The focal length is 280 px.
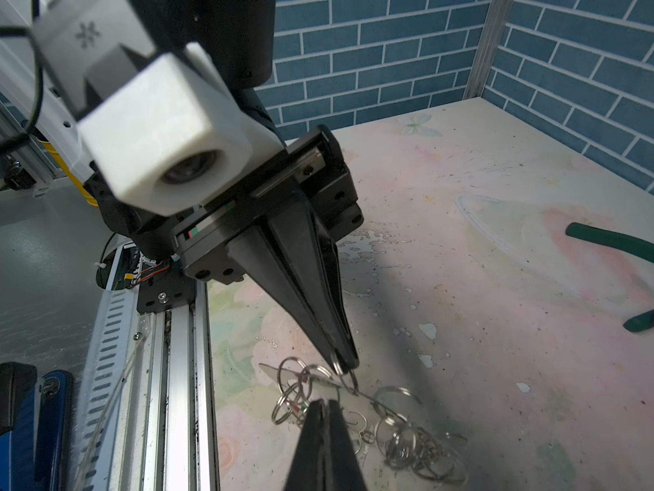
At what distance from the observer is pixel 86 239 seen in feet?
1.46

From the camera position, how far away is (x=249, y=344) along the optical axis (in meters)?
0.32

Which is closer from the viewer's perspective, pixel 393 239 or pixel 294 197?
pixel 294 197

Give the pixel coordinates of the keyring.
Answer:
[410, 446]

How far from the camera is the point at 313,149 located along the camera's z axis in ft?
0.48

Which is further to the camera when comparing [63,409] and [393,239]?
[393,239]

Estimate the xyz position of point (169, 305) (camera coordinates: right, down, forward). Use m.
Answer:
(-0.204, 0.073, 0.351)

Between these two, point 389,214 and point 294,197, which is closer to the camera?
point 294,197

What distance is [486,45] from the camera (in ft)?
2.28

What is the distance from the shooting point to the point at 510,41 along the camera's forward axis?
2.195 feet

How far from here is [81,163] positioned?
27.8 centimetres

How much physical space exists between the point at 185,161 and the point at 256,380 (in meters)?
0.28

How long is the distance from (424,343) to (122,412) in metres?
0.33

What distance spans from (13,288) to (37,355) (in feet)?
0.45

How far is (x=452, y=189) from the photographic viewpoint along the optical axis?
1.623ft

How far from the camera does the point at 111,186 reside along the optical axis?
0.07 meters

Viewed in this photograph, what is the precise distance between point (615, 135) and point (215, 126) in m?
0.73

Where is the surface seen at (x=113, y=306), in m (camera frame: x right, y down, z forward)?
(-0.287, 0.077, 0.361)
